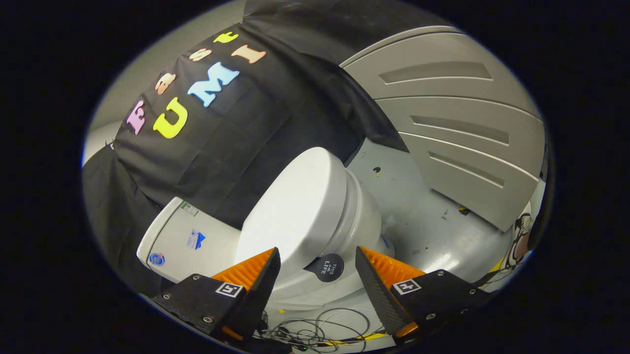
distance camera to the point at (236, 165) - 915 mm
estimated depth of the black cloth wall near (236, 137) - 868 mm
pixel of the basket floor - not in frame
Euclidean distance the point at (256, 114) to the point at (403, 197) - 941 mm
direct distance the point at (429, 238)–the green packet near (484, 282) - no green packet in view
